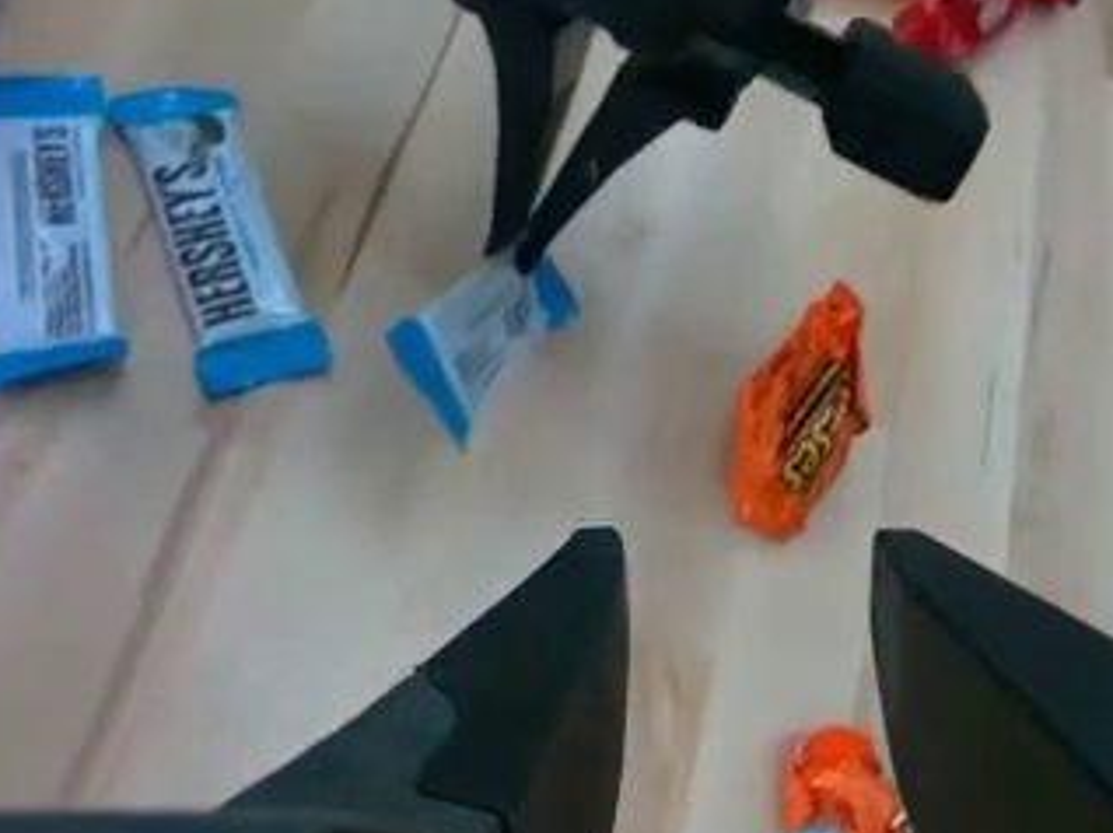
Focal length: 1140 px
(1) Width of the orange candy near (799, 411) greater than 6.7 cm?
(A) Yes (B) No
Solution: B
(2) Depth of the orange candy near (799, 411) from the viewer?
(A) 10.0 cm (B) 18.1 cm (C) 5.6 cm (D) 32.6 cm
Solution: D
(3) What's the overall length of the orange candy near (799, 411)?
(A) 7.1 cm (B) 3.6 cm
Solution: A
